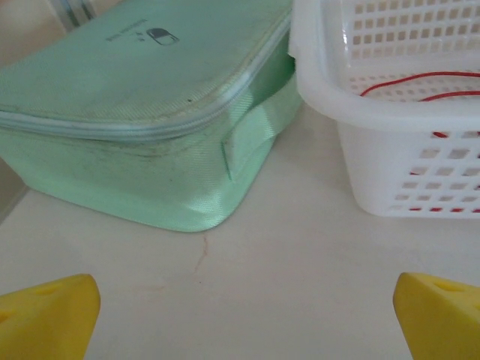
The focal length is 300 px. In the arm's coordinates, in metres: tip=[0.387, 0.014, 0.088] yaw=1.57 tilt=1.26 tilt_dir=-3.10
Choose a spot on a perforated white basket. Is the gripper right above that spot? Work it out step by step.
Perforated white basket: at (412, 151)
Going straight down, the gripper lands at: (265, 359)
Offset right in the image ≈ 0.071 m
Offset up in the image ≈ 0.051 m
Image right, in the arm's axes = (cos(yaw), sin(yaw)) = (cos(1.57), sin(1.57)) = (0.001, 1.000)
Image up, in the arm's axes = (-sin(yaw), cos(yaw)) = (-1.000, 0.001)
Move = offset right × image right + offset up × image up = 0.071 × (0.001, 1.000) + 0.051 × (-1.000, 0.001) = (-0.051, 0.071) m
Goal = tip + move = (0.387, 0.014) + (-0.051, 0.071) = (0.336, 0.085) m
Length of the move = √((-0.051)² + 0.071²) = 0.087 m
Lined up (within 0.02 m)? 0.087 ≥ 0.02, so no
